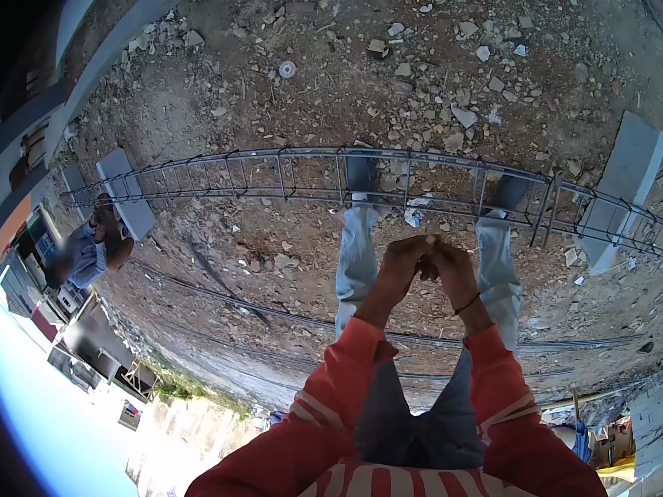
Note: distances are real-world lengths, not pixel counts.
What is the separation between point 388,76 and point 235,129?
0.61m

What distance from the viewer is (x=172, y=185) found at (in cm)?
121.8

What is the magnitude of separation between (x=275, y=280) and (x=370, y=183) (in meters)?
0.93

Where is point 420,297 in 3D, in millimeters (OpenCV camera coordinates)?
(444, 249, 1210)

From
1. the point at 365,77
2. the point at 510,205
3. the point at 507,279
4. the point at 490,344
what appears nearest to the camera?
the point at 490,344

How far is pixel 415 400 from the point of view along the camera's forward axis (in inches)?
93.81

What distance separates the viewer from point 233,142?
92.8 cm

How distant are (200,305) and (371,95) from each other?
2471mm

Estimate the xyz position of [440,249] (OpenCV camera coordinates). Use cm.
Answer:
(18.1, 0.2, 39.7)

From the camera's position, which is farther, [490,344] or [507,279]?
[507,279]

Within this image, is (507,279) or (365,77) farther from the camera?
(365,77)

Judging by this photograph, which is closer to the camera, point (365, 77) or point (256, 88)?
point (365, 77)

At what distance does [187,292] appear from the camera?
2302 mm

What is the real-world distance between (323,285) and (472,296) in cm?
107.2

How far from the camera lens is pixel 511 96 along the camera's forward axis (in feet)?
1.69

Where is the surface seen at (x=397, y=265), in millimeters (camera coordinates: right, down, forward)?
(105, 27, 399)

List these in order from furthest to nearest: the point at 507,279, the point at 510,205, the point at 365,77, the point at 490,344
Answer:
the point at 510,205, the point at 365,77, the point at 507,279, the point at 490,344

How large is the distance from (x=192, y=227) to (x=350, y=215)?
3.683ft

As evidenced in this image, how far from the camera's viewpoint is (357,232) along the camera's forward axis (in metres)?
0.75

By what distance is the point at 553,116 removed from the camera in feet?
1.60

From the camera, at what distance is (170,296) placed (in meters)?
2.58

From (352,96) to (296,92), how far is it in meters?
0.20

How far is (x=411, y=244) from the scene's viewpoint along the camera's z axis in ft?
1.36
